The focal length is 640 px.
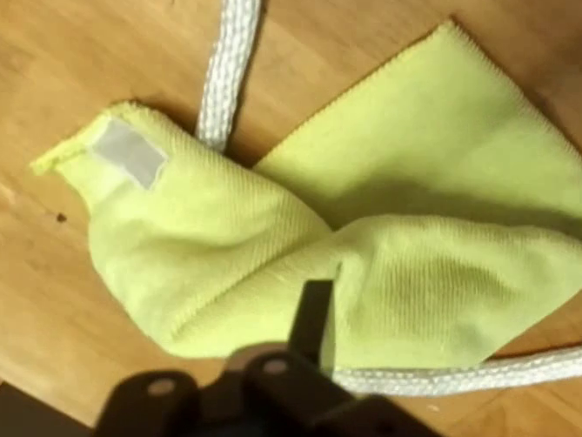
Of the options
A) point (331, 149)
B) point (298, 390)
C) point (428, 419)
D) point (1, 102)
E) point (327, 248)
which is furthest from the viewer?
point (428, 419)

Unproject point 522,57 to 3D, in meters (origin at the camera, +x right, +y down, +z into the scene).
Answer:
(0.081, -0.057, 0.214)

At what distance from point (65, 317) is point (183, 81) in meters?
0.17

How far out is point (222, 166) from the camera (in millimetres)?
250

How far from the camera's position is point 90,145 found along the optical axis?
0.27 m

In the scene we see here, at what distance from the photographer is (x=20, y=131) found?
0.30m

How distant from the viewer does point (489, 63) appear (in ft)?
0.72

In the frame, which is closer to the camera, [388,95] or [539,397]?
[388,95]

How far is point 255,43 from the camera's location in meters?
0.24

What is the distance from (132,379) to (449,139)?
0.16 metres

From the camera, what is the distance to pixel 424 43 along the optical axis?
0.718 feet

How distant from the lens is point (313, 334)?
12.8 cm

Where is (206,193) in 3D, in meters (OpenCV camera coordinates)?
(-0.031, -0.009, 0.247)

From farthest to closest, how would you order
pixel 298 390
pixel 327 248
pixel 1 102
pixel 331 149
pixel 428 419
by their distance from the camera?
pixel 428 419
pixel 1 102
pixel 331 149
pixel 327 248
pixel 298 390

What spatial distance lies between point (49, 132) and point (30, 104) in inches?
0.54

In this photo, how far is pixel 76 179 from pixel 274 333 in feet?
0.39

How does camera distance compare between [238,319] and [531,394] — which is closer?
[238,319]

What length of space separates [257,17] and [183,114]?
5.6 cm

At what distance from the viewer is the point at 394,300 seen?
0.23 m

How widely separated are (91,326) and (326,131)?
0.636ft

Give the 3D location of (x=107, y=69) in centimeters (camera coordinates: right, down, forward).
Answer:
(-7.2, -6.0, 27.0)

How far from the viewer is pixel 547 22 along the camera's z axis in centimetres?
20.5
